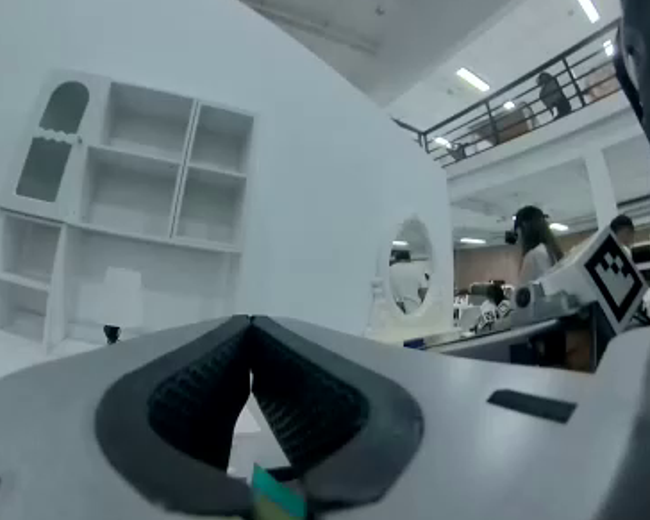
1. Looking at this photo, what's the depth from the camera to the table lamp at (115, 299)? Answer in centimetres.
Looks like 66.9 centimetres.
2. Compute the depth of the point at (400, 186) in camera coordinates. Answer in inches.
The point at (400, 186) sits about 75.0 inches away.
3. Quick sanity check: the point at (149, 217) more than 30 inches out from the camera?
yes
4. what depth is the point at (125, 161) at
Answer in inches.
The point at (125, 161) sits about 33.8 inches away.
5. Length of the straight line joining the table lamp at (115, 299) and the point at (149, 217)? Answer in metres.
About 0.514 metres, straight-line.
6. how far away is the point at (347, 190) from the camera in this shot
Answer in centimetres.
The point at (347, 190) sits about 163.3 centimetres away.
